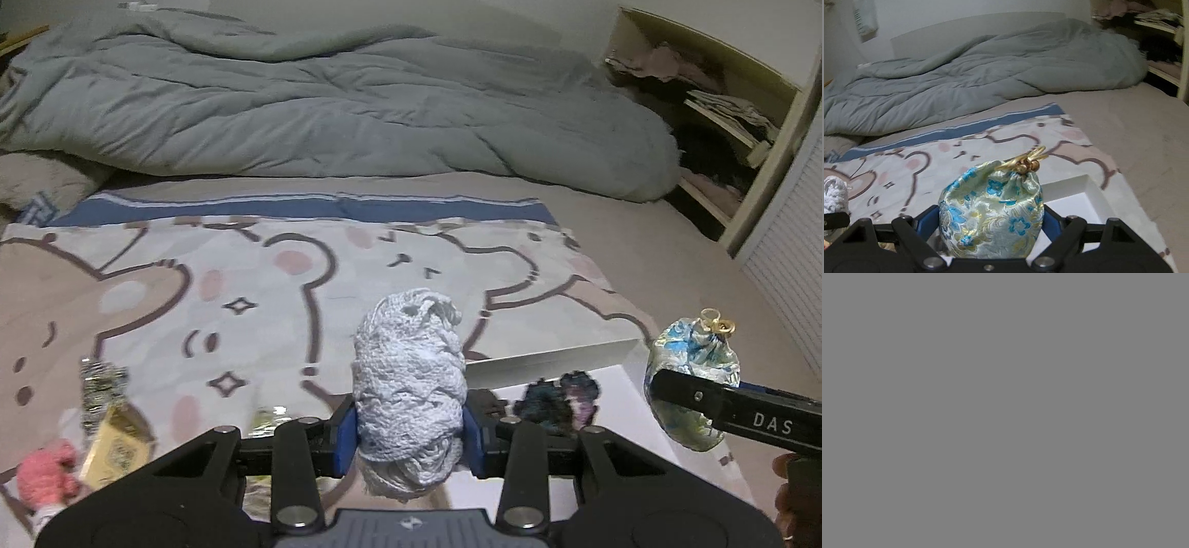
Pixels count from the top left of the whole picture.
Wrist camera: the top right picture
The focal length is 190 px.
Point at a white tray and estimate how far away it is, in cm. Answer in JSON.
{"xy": [1086, 190], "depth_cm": 33.9}
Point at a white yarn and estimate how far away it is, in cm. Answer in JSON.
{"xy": [832, 197], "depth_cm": 15.6}
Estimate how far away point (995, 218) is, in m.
0.11
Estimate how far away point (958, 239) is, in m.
0.11
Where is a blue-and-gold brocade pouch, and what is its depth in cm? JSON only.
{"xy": [991, 213], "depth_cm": 11.2}
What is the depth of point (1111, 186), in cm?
32.0
